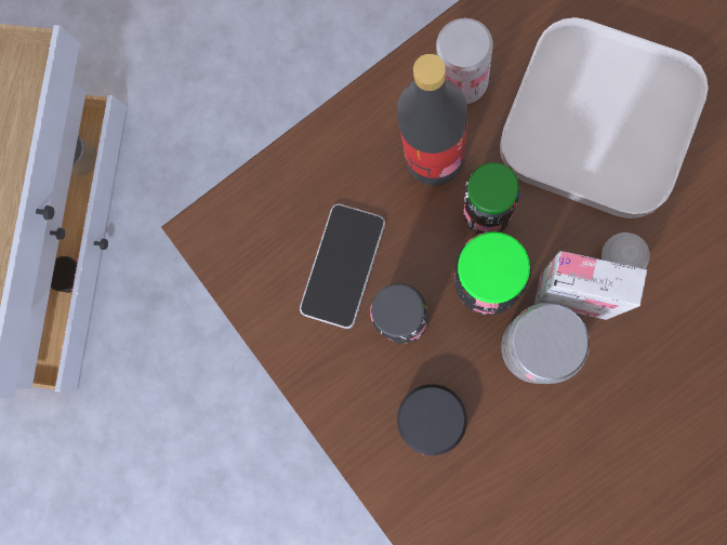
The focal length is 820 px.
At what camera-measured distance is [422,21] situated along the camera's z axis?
6.511 feet

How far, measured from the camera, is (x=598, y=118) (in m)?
1.039

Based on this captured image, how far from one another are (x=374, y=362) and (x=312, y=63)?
3.812 feet

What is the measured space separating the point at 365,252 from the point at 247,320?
176 mm

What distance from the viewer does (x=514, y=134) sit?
1048 mm

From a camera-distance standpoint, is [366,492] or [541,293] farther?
[366,492]

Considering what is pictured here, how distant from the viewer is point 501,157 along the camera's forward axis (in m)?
1.046

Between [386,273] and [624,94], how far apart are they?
38.3 cm

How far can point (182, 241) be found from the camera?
107.9 centimetres

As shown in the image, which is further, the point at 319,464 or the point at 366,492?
the point at 319,464

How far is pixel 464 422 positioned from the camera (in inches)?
38.40

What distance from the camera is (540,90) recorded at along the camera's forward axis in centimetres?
105.2

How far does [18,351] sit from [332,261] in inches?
31.34

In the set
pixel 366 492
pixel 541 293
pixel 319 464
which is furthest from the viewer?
pixel 319 464

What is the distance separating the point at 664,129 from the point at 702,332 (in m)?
0.262

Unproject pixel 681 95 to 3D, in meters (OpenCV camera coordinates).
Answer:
(0.407, -0.227, 1.032)

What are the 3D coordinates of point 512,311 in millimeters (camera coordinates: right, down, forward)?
(187, 50, 1021)

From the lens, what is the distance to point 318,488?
1860mm

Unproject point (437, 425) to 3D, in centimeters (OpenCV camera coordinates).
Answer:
(8.9, 18.4, 97.7)

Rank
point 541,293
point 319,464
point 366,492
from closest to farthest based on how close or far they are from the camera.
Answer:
point 541,293 < point 366,492 < point 319,464

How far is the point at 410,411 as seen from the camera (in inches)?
38.70

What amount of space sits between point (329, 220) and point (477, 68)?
0.267 metres
